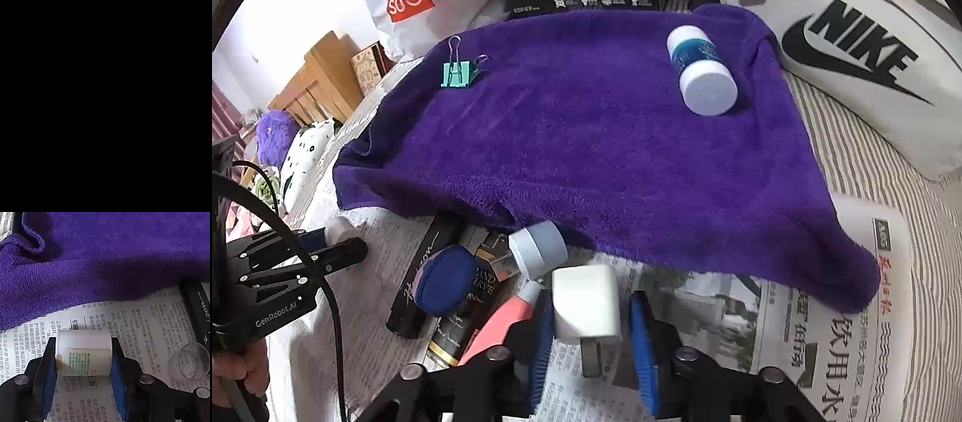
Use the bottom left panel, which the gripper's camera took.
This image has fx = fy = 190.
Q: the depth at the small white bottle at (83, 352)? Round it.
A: The small white bottle at (83, 352) lies at roughly 10 cm from the camera.
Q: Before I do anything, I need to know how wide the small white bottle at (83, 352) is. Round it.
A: Edge to edge, the small white bottle at (83, 352) spans 3 cm.
